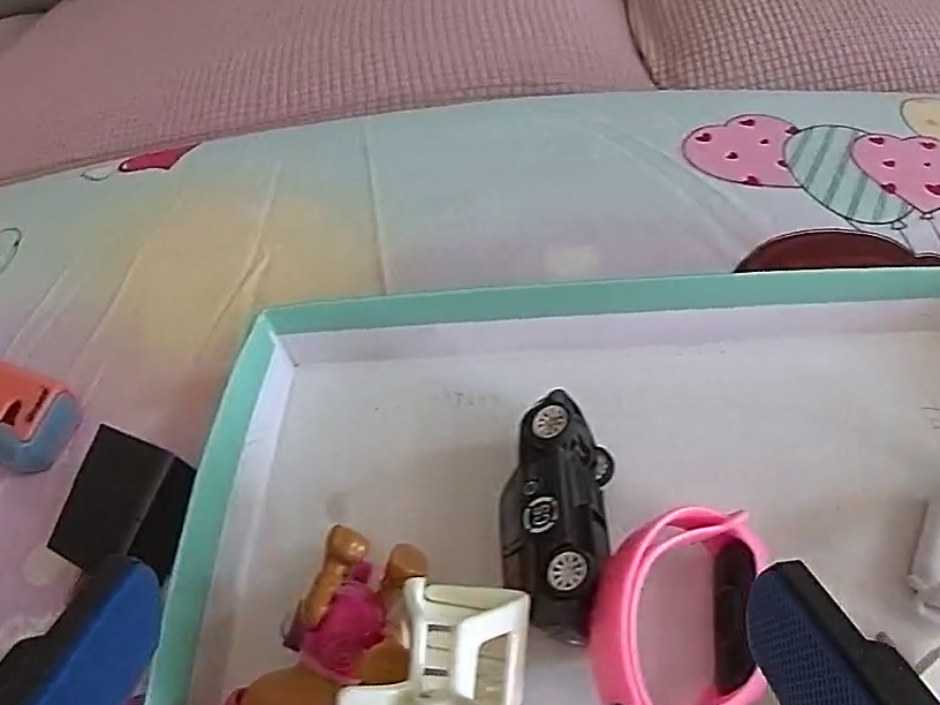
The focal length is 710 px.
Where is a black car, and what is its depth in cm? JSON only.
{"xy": [556, 523], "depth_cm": 17.6}
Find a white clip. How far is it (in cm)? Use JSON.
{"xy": [447, 682], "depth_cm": 14.2}
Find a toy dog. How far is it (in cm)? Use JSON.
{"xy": [310, 682], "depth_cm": 15.8}
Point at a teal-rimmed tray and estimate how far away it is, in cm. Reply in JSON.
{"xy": [204, 523], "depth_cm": 20.5}
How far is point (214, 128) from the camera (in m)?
0.435
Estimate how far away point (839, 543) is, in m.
0.183
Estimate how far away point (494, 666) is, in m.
0.148
